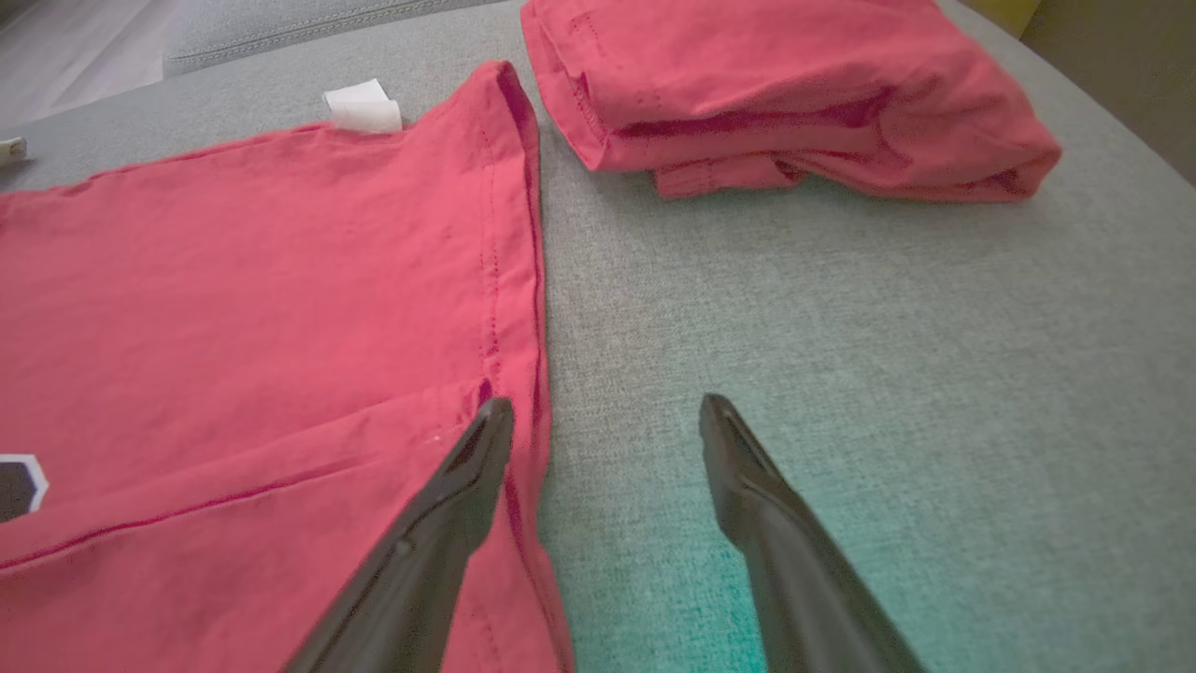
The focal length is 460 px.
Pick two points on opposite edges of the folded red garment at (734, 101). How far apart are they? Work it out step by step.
Actual size: about 15.7 cm
Endpoints: (543, 101), (1029, 101)
Size in the image = 1029 - 543 = 486 px
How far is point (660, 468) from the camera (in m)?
0.117
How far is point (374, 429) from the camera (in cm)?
12.1
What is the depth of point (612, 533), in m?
0.111
